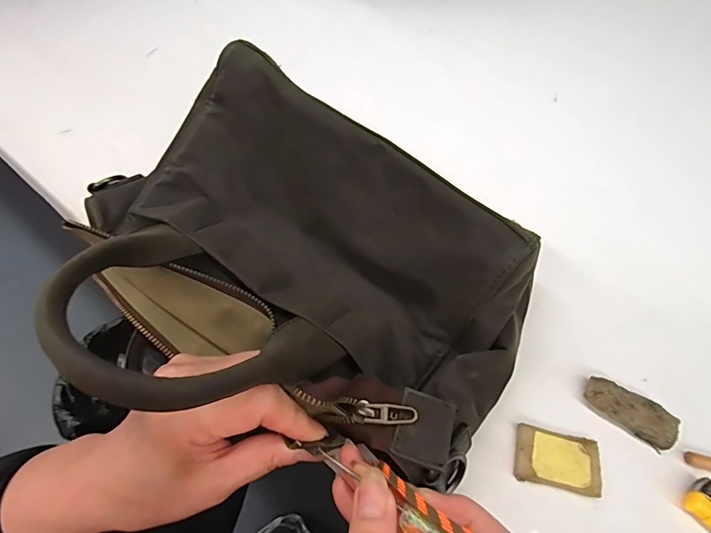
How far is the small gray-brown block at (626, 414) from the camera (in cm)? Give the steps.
Opposite edges: (584, 382), (677, 439)
Real span ≈ 6.7 cm
Apparent span = √((677 − 584)² + (439 − 382)²) = 109 px
Focal length ≈ 420 px
Depth = focal length × real span ÷ apparent span = 420 × 6.7 ÷ 109 = 25.8 cm
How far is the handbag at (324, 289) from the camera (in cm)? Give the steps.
Opposite edges: (87, 188), (504, 390)
Real span ≈ 25.4 cm
Apparent span = √((504 − 87)² + (390 − 188)²) = 463 px
Depth = focal length × real span ÷ apparent span = 420 × 25.4 ÷ 463 = 23.0 cm
